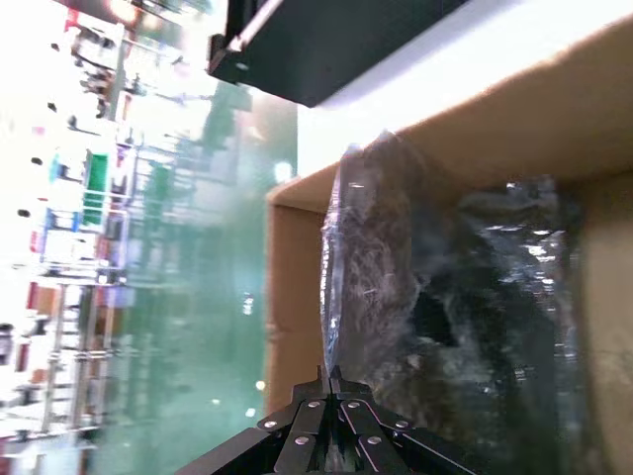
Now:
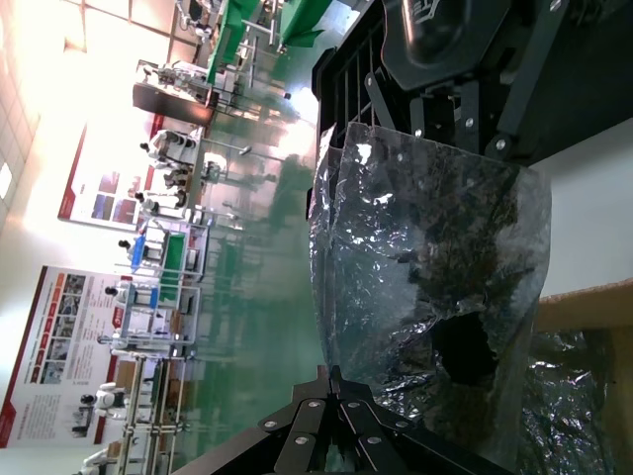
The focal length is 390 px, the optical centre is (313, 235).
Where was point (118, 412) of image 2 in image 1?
[40, 339]
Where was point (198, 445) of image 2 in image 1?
[130, 369]
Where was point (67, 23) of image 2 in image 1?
out of view
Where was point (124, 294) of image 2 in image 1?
[39, 217]
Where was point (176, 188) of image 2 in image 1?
[95, 97]
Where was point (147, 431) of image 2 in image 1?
[75, 358]
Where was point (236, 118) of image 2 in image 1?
[166, 21]
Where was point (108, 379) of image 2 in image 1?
[27, 306]
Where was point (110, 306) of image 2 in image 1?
[24, 229]
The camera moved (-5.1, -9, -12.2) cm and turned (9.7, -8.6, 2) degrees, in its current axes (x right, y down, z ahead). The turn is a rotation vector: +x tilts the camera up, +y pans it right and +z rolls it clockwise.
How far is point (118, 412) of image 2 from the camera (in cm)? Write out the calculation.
Match in image 1: (40, 339)
Lens distortion: small
Without the rotation = (40, 339) rotated by (-9.7, 8.6, -2) degrees = (111, 409)
Disparity in x = 111 - 118 = -7 px, too small to triangulate
Depth by eye ≈ 597.6 cm
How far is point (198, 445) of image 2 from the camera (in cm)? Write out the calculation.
Match in image 1: (130, 369)
Lens distortion: small
Without the rotation = (130, 369) rotated by (-9.7, 8.6, -2) degrees = (192, 443)
Disparity in x = 192 - 198 = -6 px, too small to triangulate
Depth by eye ≈ 487.0 cm
